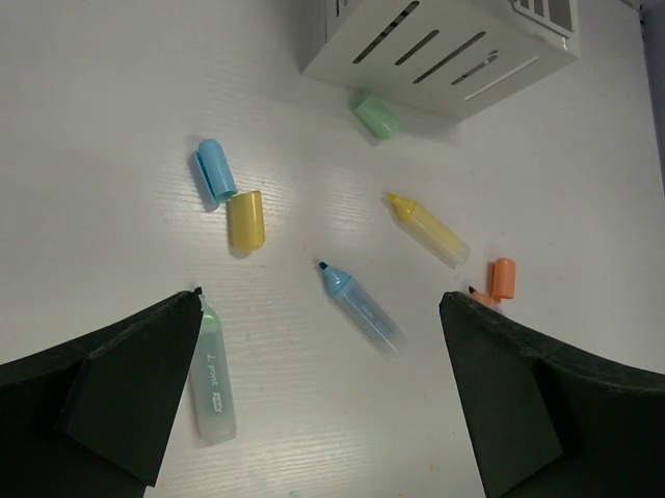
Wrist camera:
the spot at pixel (483,344) camera distance (meters): 0.109
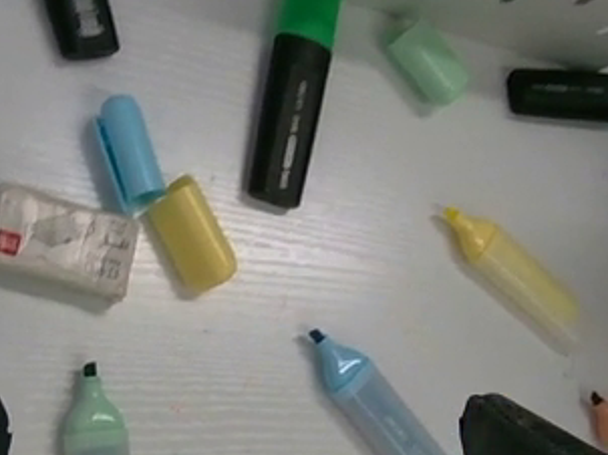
the spot at pixel (604,188) camera distance (meters): 0.445
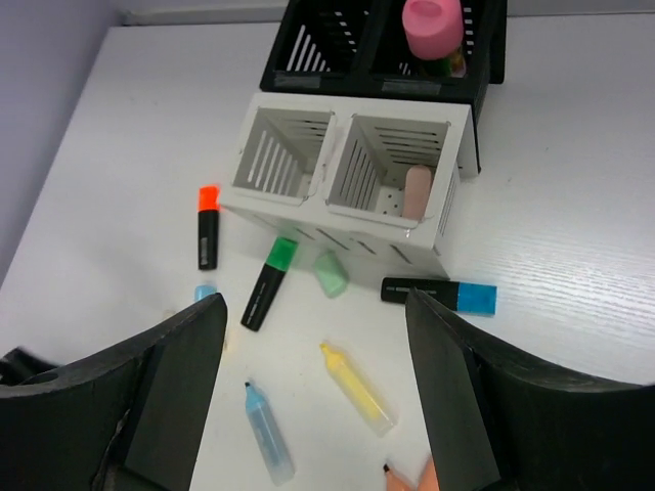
the spot at pixel (631,119) camera distance (meters): 0.358
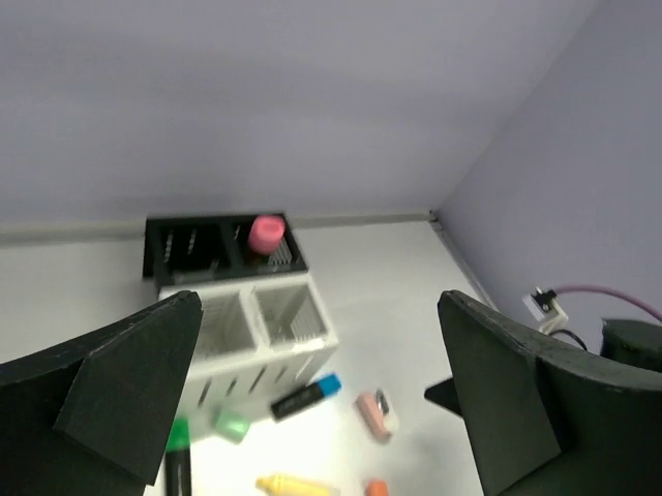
the spot at pixel (606,450) camera distance (meters): 0.061
